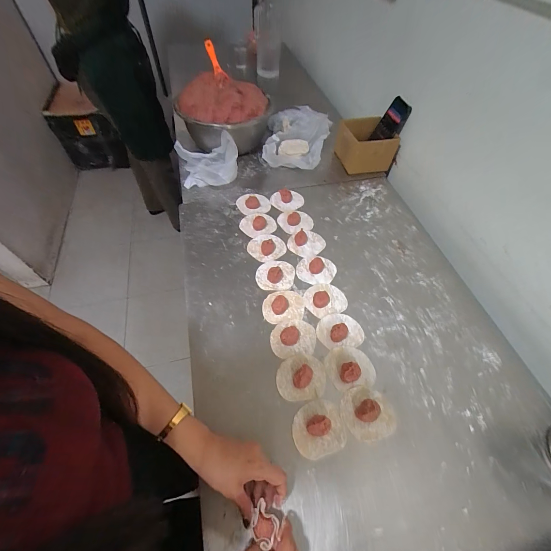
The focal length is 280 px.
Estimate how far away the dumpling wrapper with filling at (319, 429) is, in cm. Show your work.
Edge pixels: (307, 403), (328, 455)
Actual span: about 9.0 cm
Span in the image = sqrt((328 - 307)^2 + (455 - 403)^2) = 56 px
Depth = focal length * actual span / span in the image = 280 * 9.0 / 56 = 45.0 cm
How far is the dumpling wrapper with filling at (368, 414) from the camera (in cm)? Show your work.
Edge pixels: (341, 414), (395, 414)
Actual span: about 8.9 cm
Span in the image = 395 - 341 = 54 px
Depth = focal length * actual span / span in the image = 280 * 8.9 / 54 = 46.1 cm
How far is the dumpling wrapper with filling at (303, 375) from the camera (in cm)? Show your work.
Edge pixels: (275, 378), (326, 378)
Actual span: about 8.8 cm
Span in the image = 326 - 275 = 51 px
Depth = focal length * actual span / span in the image = 280 * 8.8 / 51 = 48.3 cm
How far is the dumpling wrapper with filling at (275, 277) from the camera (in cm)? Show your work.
Edge pixels: (255, 276), (294, 276)
Actual span: about 8.8 cm
Span in the image = 294 - 255 = 39 px
Depth = focal length * actual span / span in the image = 280 * 8.8 / 39 = 63.2 cm
